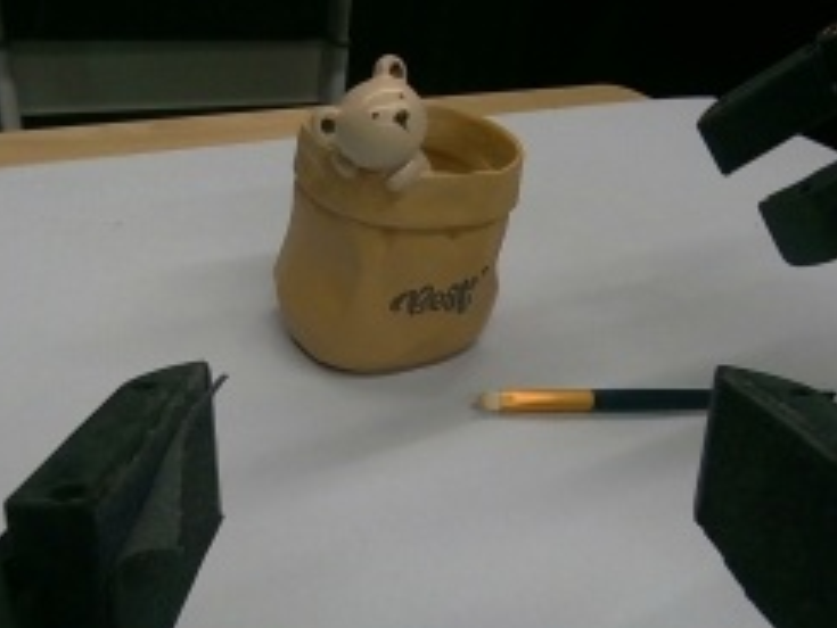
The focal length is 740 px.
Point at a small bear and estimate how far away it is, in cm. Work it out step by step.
Position in the image: (374, 124)
Opposite edges: (356, 89), (405, 187)
Size in the image = √((405 − 356)² + (187 − 89)²) = 110 px
Actual size ≈ 3.1 cm
Depth = focal length × actual size ÷ size in the image = 740 × 3.1 ÷ 110 = 20.9 cm
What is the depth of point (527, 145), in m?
0.49
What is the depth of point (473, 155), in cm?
28.0
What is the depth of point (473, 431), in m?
0.26
